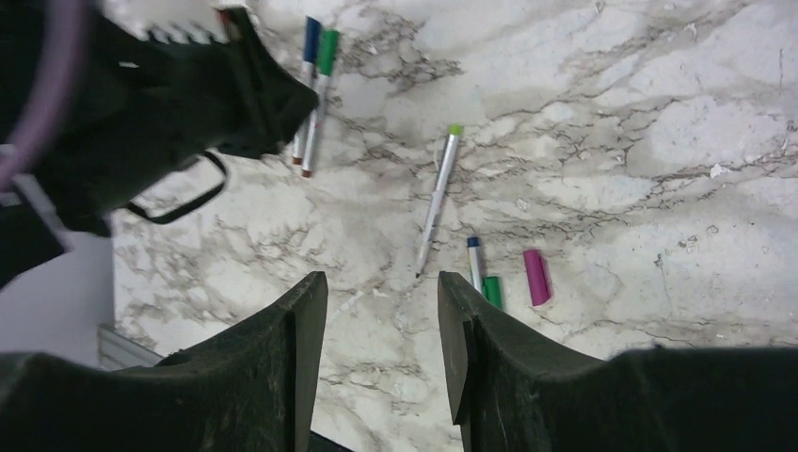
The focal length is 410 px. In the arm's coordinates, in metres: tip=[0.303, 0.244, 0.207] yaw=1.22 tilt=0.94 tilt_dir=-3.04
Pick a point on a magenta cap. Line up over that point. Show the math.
Magenta cap: at (533, 259)
Where the gripper would land: (518, 237)
Gap right in the picture ≈ 0.013 m
Gap up in the picture ≈ -0.015 m
Picture right, in the arm's axes = (cos(yaw), sin(yaw)) = (cos(1.22), sin(1.22)) = (0.344, 0.939)
Picture up, in the arm's axes = (-sin(yaw), cos(yaw)) = (-0.939, 0.344)
Move = gap right × picture right + gap up × picture up = 0.013 × (0.344, 0.939) + (-0.015) × (-0.939, 0.344) = (0.019, 0.007) m
Target = tip + move = (0.303, 0.244) + (0.019, 0.007) = (0.322, 0.251) m
Length of the move = √(0.019² + 0.007²) = 0.02025 m
Lined up already (within 0.02 m)? 0.02025 ≥ 0.02, so no
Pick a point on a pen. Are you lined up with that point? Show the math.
Pen: at (455, 129)
Where the gripper would land: (518, 237)
Gap right in the picture ≈ -0.049 m
Gap up in the picture ≈ 0.087 m
Picture right, in the arm's axes = (cos(yaw), sin(yaw)) = (cos(1.22), sin(1.22)) = (0.344, 0.939)
Picture up, in the arm's axes = (-sin(yaw), cos(yaw)) = (-0.939, 0.344)
Move = gap right × picture right + gap up × picture up = -0.049 × (0.344, 0.939) + 0.087 × (-0.939, 0.344) = (-0.099, -0.016) m
Target = tip + move = (0.303, 0.244) + (-0.099, -0.016) = (0.204, 0.228) m
Length of the move = √((-0.099)² + (-0.016)²) = 0.100 m
Lined up (within 0.02 m)? 0.100 ≥ 0.02, so no
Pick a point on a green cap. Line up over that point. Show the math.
Green cap: at (327, 35)
Where the gripper would land: (518, 237)
Gap right in the picture ≈ -0.175 m
Gap up in the picture ≈ 0.183 m
Picture right, in the arm's axes = (cos(yaw), sin(yaw)) = (cos(1.22), sin(1.22)) = (0.344, 0.939)
Picture up, in the arm's axes = (-sin(yaw), cos(yaw)) = (-0.939, 0.344)
Move = gap right × picture right + gap up × picture up = -0.175 × (0.344, 0.939) + 0.183 × (-0.939, 0.344) = (-0.232, -0.101) m
Target = tip + move = (0.303, 0.244) + (-0.232, -0.101) = (0.071, 0.143) m
Length of the move = √((-0.232)² + (-0.101)²) = 0.253 m
Lined up already (within 0.02 m)? 0.253 ≥ 0.02, so no
